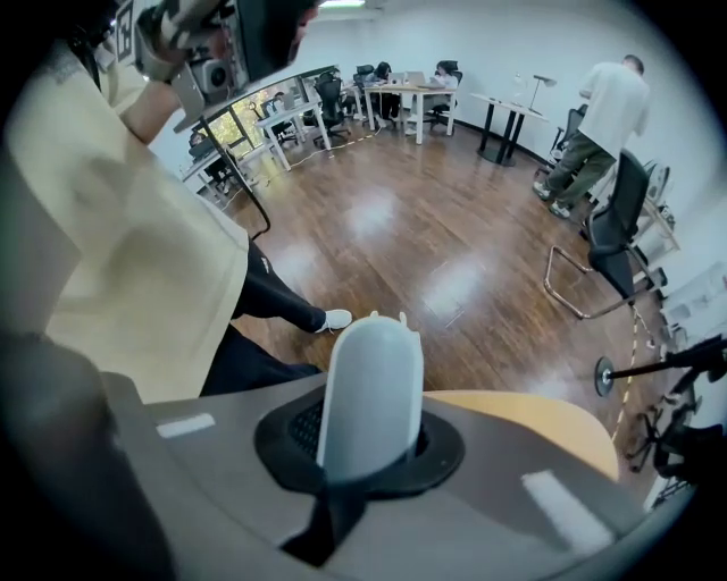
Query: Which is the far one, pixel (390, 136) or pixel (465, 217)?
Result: Pixel (390, 136)
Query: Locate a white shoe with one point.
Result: (336, 321)
